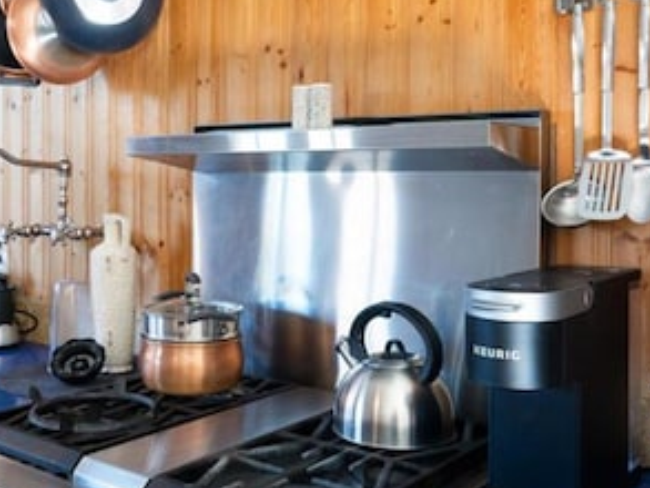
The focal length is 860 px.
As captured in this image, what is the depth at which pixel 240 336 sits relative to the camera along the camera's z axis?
1717mm

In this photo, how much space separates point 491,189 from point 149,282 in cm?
91

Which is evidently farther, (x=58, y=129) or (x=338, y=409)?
(x=58, y=129)

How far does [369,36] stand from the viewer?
1648 millimetres

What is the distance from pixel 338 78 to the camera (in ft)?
5.54

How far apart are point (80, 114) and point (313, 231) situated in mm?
813

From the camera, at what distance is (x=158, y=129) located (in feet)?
6.57

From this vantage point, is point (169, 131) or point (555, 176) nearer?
point (555, 176)

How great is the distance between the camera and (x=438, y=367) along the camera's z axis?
1.35 meters

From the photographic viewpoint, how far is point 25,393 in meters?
1.72

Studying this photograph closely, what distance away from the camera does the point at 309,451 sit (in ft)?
4.35

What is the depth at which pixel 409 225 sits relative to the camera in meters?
1.60

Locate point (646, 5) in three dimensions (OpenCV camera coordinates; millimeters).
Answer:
(487, -365, 1327)

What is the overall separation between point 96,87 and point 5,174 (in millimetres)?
463

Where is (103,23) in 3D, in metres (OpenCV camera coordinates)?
(-0.50, -0.49, 1.85)

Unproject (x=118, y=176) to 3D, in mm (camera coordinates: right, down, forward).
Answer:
(-514, -168, 2093)

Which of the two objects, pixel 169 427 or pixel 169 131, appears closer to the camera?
pixel 169 427

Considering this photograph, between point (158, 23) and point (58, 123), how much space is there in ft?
1.46

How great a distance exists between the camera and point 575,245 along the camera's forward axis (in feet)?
4.73

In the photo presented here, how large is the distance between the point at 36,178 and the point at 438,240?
1.23 m

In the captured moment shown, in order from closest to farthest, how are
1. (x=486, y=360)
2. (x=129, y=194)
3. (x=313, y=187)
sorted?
(x=486, y=360), (x=313, y=187), (x=129, y=194)

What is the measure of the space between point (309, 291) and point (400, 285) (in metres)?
0.21

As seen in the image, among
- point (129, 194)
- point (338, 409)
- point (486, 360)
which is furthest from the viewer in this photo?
point (129, 194)
